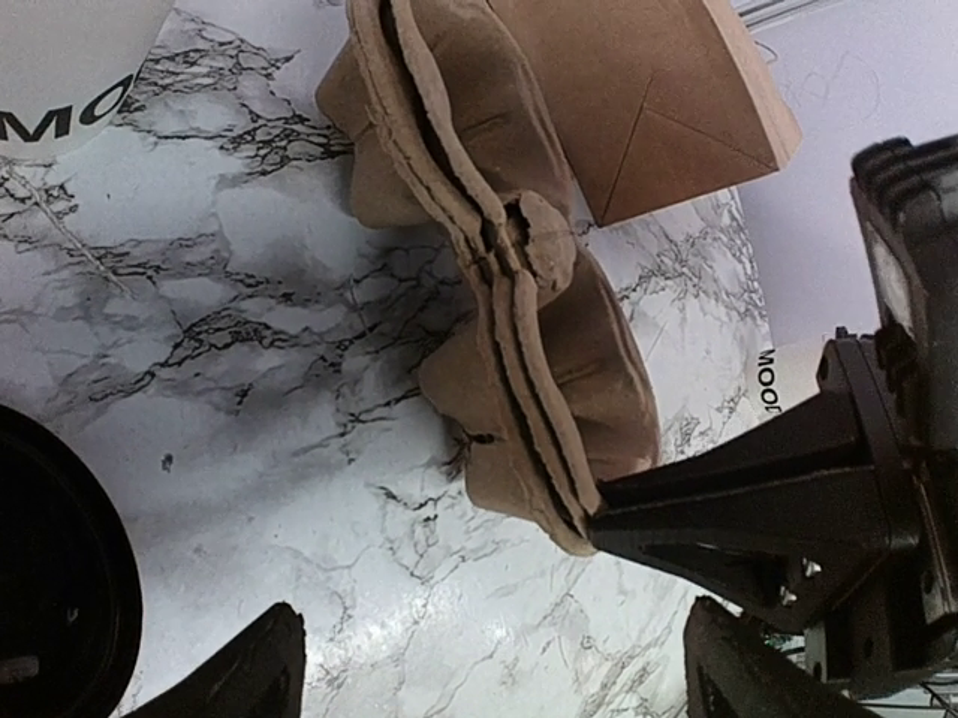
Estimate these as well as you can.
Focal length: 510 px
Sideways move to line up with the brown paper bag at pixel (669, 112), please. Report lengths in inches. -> right by 3.8
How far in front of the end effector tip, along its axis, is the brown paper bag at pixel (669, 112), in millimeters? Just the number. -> 215
